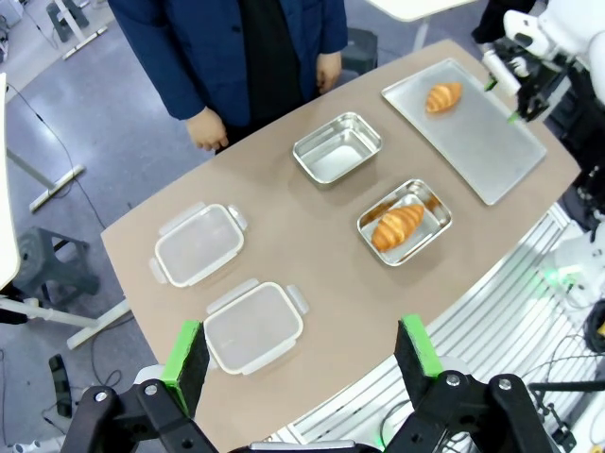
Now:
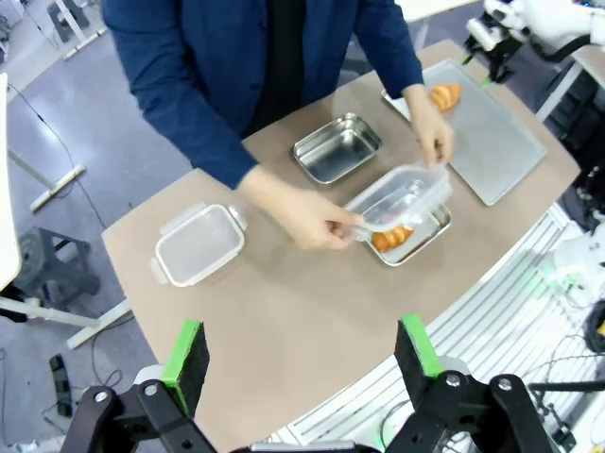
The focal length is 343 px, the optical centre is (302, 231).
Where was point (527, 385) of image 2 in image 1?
[527, 385]
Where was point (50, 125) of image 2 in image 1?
[49, 125]
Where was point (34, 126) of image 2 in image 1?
[33, 126]
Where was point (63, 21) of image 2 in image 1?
[63, 21]
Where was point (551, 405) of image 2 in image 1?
[551, 405]
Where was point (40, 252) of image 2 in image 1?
[39, 252]
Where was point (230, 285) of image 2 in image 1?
[229, 285]
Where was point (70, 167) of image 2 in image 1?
[69, 167]
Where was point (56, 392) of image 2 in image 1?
[55, 392]
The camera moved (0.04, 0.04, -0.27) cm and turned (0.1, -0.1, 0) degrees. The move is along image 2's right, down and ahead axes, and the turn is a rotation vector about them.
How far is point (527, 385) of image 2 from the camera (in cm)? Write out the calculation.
Match in image 1: (527, 385)
Lens distortion: too large to triangulate
Depth by eye: about 67.3 cm
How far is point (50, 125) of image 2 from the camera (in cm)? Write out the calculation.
Match in image 1: (49, 125)
Lens distortion: too large to triangulate
Depth by eye: about 201.9 cm
